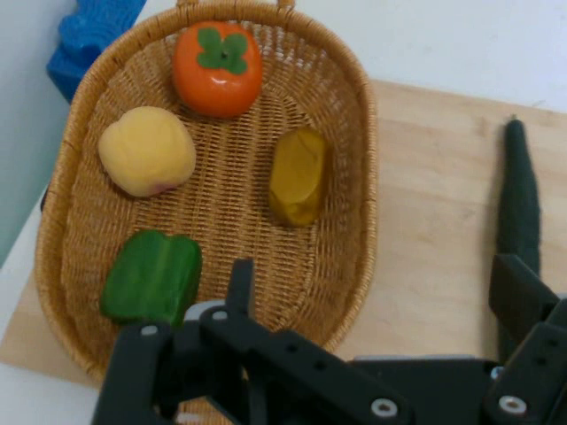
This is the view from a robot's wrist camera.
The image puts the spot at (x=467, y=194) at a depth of 50.6 cm.
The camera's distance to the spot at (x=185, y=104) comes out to 50.5 cm.
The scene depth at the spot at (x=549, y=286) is 47.1 cm.
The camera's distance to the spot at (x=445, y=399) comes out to 10.5 cm.
